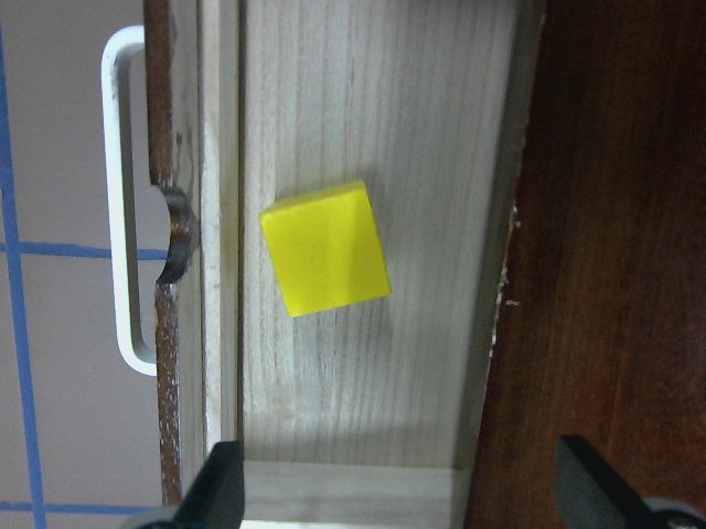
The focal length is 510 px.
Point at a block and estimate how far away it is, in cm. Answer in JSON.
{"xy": [322, 239], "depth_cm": 22.9}
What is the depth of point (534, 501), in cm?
22.0
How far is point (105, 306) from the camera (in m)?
0.407
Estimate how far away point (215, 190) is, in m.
0.228
